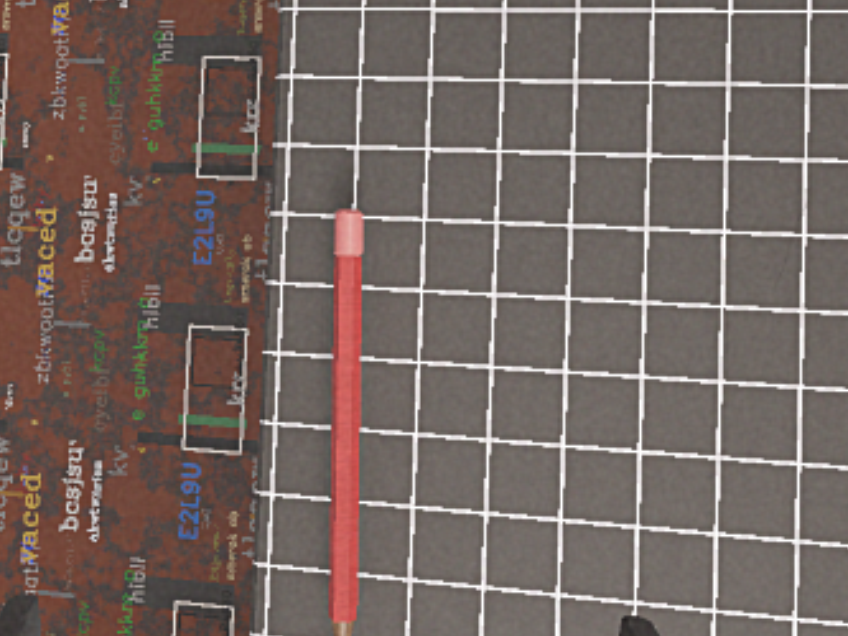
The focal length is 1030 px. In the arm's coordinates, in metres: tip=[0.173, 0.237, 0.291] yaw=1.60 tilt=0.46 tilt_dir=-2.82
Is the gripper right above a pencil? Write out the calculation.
Pencil: pixel (345, 426)
Going straight down, the gripper lands at: (416, 409)
Error right in the picture ≈ -0.021 m
Error up in the picture ≈ -0.005 m
Picture right, in the arm's axes = (cos(yaw), sin(yaw)) = (cos(1.60), sin(1.60)) = (-0.029, 1.000)
Picture up, in the arm's axes = (-sin(yaw), cos(yaw)) = (-1.000, -0.029)
Move = error right · picture right + error up · picture up = -0.021 · (-0.029, 1.000) + (-0.005) · (-1.000, -0.029) = (0.006, -0.021) m
New position = tip + move = (0.173, 0.237) + (0.006, -0.021) = (0.179, 0.216) m
Distance to move = √(0.006² + (-0.021)²) = 0.022 m
Lined up (within 0.02 m)? 0.022 ≥ 0.02, so no
